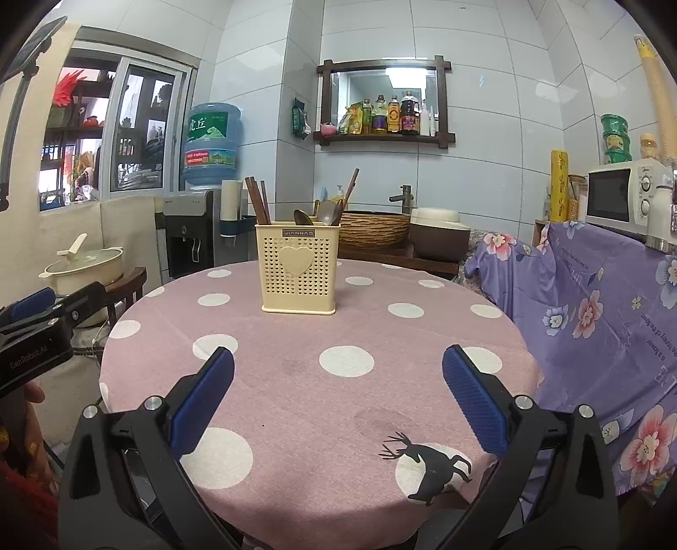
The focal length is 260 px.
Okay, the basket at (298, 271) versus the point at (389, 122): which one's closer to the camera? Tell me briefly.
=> That would be the basket at (298, 271).
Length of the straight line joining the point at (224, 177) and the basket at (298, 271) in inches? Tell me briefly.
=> 34.2in or so.
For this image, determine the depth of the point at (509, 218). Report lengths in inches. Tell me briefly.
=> The camera is 45.3in from the point at (509, 218).
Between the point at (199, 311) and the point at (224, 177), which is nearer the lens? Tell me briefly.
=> The point at (199, 311) is in front.
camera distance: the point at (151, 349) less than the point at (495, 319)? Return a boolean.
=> true
